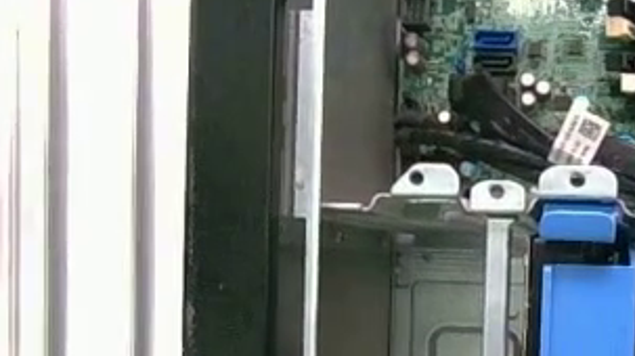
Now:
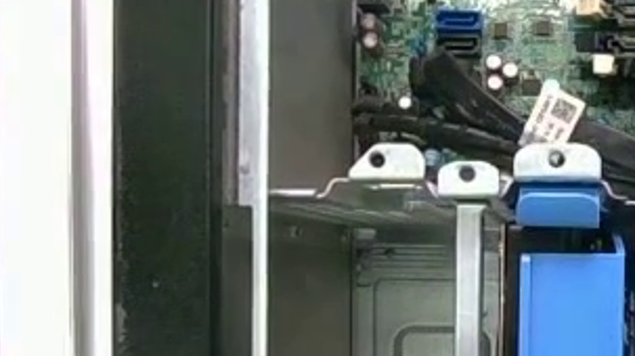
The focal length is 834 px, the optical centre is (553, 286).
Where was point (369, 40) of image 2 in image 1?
[412, 58]
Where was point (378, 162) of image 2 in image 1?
[417, 180]
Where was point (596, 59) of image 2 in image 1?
[623, 78]
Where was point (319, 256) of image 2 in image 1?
[363, 259]
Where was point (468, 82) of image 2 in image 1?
[502, 101]
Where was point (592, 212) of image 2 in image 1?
[608, 228]
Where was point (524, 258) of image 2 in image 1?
[546, 269]
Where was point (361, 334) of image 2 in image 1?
[399, 332]
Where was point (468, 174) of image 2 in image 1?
[497, 192]
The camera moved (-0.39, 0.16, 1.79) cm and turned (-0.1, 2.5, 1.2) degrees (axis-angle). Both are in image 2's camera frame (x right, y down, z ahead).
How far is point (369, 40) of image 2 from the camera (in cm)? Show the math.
In image 1: (412, 58)
Lens distortion: small
Without the rotation = (412, 58) rotated by (0.1, -2.5, -1.2) degrees = (369, 58)
Disparity in y = 58 - 40 = 18 px
Pixels from centre = 58 - 286 = -228 px
Depth = (focal length × move down - pixels from centre × move ahead) / disparity = (834 × 0.16 - (-228) × 1.79) / 18 = (133.44 - (-408.12)) / 18 = 541.56 / 18 = 30.1 cm
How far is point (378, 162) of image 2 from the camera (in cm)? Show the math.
In image 1: (417, 180)
Lens distortion: small
Without the rotation = (417, 180) rotated by (0.1, -2.5, -1.2) degrees = (377, 181)
Disparity in y = 181 - 162 = 19 px
Pixels from centre = 181 - 286 = -105 px
Depth = (focal length × move down - pixels from centre × move ahead) / disparity = (834 × 0.16 - (-105) × 1.79) / 19 = (133.44 - (-187.95)) / 19 = 321.39 / 19 = 16.9 cm
